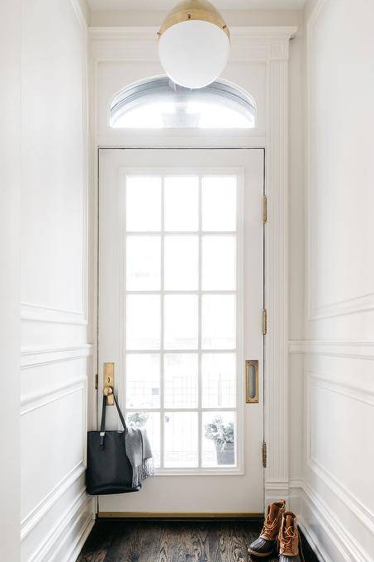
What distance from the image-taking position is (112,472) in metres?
2.72

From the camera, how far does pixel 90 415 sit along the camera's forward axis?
2858 mm

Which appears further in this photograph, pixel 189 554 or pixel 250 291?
pixel 250 291

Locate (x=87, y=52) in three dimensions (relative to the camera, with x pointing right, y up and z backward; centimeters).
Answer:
(-53, 123, -291)

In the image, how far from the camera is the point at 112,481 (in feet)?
8.88

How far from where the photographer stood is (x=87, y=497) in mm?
2759

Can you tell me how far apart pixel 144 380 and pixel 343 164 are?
59.1 inches

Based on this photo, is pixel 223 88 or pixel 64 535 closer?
pixel 64 535

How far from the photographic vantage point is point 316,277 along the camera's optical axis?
8.72 feet

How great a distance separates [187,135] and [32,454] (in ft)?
6.02

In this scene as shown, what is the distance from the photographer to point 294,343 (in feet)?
9.42

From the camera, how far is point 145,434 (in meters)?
2.80

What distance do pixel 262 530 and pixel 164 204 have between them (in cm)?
175

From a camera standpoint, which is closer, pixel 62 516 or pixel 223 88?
pixel 62 516

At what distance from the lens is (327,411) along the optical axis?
245 centimetres

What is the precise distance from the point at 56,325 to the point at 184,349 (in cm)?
88

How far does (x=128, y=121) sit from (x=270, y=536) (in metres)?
2.27

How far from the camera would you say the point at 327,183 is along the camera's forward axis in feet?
8.19

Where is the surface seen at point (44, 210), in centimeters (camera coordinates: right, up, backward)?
(-54, 27, -206)

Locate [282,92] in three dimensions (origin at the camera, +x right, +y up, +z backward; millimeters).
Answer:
(522, 1023, -2932)

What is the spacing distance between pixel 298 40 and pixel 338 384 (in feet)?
6.19
